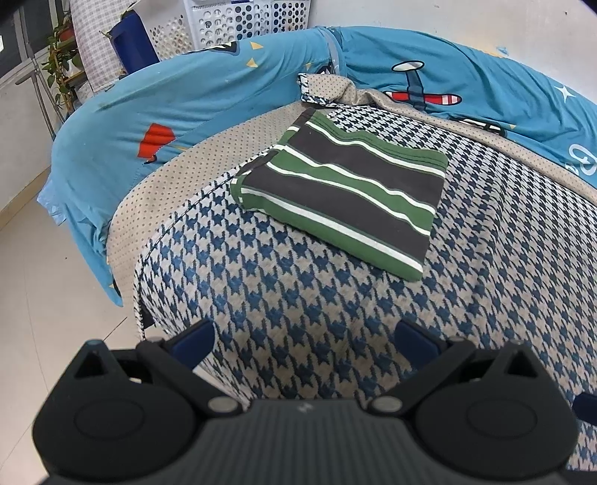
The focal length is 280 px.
Looking at this photo, what's the depth of the blue cartoon-print sheet located at (186, 96)?
[A] 0.154m
[B] 0.080m
[C] 0.297m
[C]

Looking at this photo, what's the depth of the houndstooth cover located at (299, 299)?
[A] 0.130m
[B] 0.229m
[C] 0.704m
[D] 0.401m
[B]

Looking at this photo, what's the depth of pixel (425, 35)?
[A] 0.381m
[B] 0.236m
[C] 0.146m
[D] 0.614m
[A]

